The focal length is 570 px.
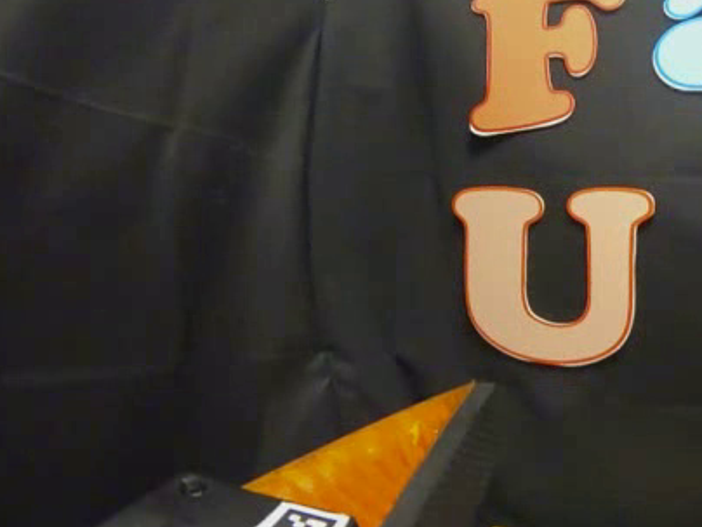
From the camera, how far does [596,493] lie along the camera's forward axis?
0.76 metres

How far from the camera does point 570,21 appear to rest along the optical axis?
74.5 cm

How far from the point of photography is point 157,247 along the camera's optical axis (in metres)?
0.79

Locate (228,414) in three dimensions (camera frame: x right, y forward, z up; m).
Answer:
(-0.219, 0.858, -0.273)

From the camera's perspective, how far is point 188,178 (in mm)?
842

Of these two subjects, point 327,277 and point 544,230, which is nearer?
point 544,230

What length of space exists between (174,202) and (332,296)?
1.066 feet

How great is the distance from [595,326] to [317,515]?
2.306ft

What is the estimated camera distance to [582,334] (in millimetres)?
725

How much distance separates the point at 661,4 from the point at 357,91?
1.871 feet

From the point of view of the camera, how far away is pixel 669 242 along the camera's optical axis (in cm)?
64.2

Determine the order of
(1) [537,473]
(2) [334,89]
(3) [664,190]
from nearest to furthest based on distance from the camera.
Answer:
(3) [664,190] → (1) [537,473] → (2) [334,89]

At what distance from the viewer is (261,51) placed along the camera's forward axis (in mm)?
957

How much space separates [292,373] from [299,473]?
858 mm

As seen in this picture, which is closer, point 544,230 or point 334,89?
point 544,230

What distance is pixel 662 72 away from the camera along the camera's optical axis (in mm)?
647

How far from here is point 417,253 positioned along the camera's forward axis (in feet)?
2.99

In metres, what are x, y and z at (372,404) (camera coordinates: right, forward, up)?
(0.017, 0.936, -0.269)

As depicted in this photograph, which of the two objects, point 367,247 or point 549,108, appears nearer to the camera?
point 549,108

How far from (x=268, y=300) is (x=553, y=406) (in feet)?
1.59

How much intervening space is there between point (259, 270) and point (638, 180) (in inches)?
24.51

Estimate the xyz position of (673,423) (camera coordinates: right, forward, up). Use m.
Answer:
(0.412, 0.665, -0.280)

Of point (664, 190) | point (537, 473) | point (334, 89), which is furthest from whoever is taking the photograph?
point (334, 89)
